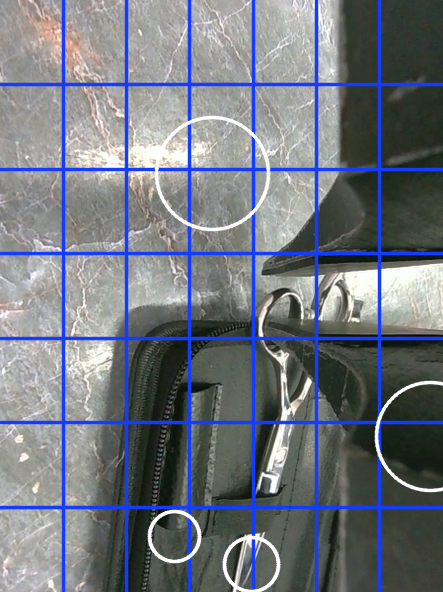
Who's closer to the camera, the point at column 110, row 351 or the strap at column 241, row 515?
the point at column 110, row 351

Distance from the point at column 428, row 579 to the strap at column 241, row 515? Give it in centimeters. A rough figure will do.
~16cm

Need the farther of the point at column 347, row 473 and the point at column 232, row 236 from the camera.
the point at column 232, row 236

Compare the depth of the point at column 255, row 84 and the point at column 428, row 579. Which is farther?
the point at column 255, row 84

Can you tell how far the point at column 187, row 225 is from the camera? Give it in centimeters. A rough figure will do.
~15cm

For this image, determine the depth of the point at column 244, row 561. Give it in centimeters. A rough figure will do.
~18cm

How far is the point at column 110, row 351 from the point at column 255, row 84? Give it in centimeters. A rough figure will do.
~12cm

